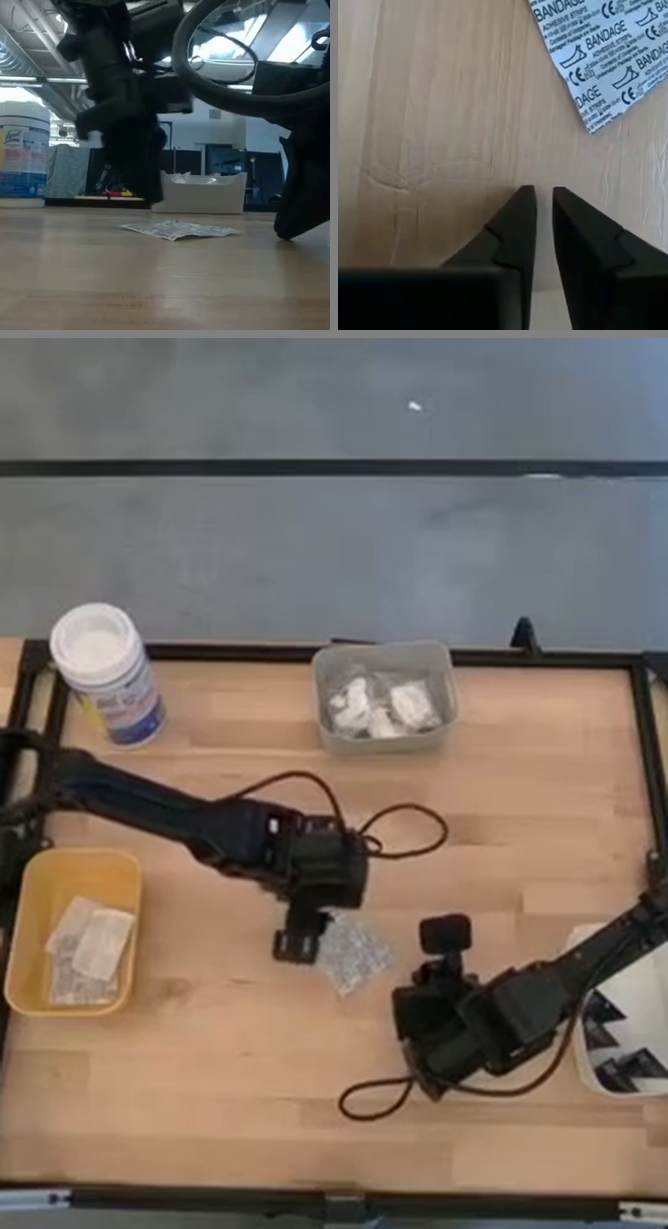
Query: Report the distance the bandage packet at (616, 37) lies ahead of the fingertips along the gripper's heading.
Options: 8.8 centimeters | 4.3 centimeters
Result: 4.3 centimeters
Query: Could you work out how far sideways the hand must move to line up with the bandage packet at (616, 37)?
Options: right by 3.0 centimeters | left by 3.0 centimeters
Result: right by 3.0 centimeters
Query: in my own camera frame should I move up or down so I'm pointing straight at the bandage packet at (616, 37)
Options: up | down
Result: up
